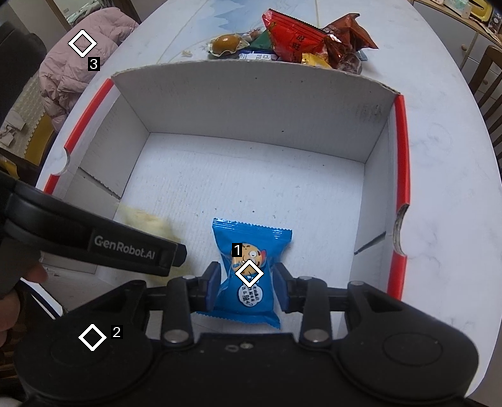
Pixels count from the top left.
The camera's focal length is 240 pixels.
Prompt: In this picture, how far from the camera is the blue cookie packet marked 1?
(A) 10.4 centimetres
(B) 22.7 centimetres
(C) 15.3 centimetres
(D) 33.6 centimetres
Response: C

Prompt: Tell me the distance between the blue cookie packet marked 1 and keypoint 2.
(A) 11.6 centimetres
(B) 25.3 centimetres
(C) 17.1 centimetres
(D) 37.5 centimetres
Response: A

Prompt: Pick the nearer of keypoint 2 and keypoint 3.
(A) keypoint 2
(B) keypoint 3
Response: A

